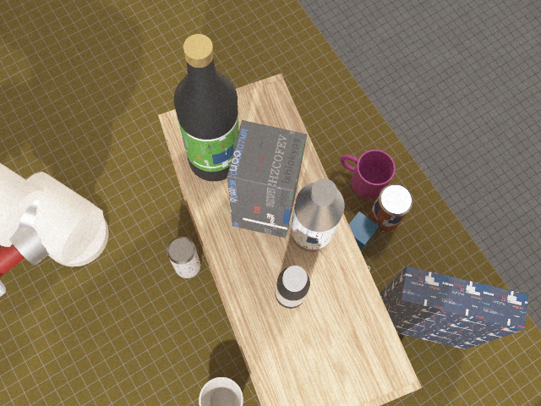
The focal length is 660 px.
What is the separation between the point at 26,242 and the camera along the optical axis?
3.254ft

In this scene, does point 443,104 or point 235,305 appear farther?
point 443,104

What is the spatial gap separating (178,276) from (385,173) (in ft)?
1.587

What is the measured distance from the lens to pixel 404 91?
2.336 meters

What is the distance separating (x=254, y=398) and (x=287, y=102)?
59.6cm

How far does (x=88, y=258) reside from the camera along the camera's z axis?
1.313 meters

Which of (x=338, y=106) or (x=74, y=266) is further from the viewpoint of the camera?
(x=338, y=106)

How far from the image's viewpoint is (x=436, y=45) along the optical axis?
2.399 m

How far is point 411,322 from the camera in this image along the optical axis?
1.176m

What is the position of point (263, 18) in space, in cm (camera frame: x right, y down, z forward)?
(-1.7, -42.9, 153.2)

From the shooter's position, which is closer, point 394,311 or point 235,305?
point 235,305

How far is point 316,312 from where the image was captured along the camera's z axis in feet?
2.945

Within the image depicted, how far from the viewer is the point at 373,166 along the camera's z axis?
141.9 cm

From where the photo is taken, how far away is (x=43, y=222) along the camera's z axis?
38.96 inches

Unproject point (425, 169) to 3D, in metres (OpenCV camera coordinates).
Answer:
(0.528, -0.114, 2.246)

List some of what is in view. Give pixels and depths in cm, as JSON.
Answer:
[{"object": "bottle", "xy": [292, 287], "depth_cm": 80.2}, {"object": "box", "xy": [265, 178], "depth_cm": 74.1}]

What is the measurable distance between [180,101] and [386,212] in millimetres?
613

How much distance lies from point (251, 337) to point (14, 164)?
30.66 inches
